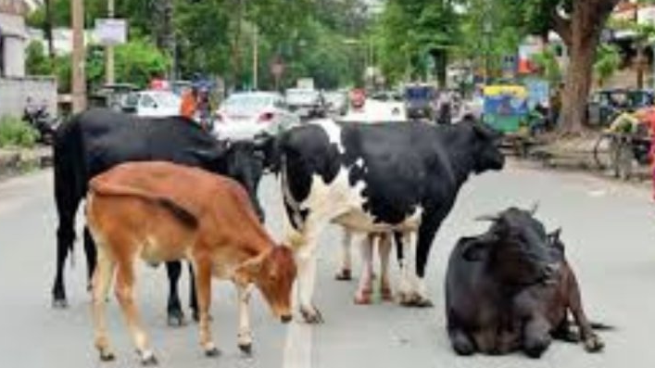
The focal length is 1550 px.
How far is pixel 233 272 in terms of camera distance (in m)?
8.94

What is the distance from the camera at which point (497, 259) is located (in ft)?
30.8

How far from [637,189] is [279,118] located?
1505 cm

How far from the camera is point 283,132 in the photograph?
36.3 ft

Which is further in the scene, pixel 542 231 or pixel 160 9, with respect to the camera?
pixel 160 9

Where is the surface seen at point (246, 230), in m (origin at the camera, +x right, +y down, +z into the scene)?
(-0.47, 0.27, 8.92)

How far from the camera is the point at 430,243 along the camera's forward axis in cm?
1149

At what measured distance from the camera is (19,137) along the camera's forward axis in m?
38.7

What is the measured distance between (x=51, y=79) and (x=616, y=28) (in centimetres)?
2168

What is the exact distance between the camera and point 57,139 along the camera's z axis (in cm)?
1181

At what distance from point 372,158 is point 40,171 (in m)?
23.1

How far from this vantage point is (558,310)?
967cm

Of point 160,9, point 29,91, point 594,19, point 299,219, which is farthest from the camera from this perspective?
point 160,9

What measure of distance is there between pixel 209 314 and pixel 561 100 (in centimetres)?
3506

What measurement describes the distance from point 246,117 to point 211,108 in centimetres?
710

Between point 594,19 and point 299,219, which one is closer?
point 299,219

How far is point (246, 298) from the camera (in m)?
9.18

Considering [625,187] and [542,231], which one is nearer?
[542,231]

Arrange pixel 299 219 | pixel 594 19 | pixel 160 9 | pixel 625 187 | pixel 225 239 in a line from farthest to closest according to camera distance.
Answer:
pixel 160 9 > pixel 594 19 > pixel 625 187 > pixel 299 219 > pixel 225 239

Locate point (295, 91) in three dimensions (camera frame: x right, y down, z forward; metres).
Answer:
(-1.61, -4.59, 76.50)

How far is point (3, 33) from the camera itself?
48074 millimetres

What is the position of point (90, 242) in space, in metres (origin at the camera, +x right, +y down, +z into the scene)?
(-1.79, 0.44, 11.63)

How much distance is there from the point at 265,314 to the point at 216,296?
1.15 meters
